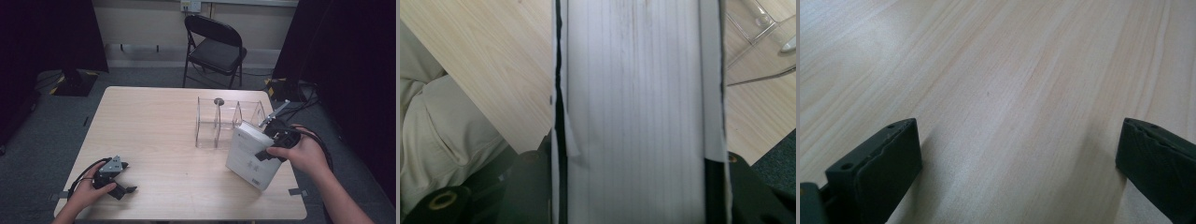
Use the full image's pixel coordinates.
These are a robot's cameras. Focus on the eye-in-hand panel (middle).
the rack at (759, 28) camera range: 28.0 cm.
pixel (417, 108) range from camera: 36.4 cm.
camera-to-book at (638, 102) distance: 6.9 cm.
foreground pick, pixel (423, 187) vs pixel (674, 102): Pixel (674, 102).
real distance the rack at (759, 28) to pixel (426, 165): 58.4 cm.
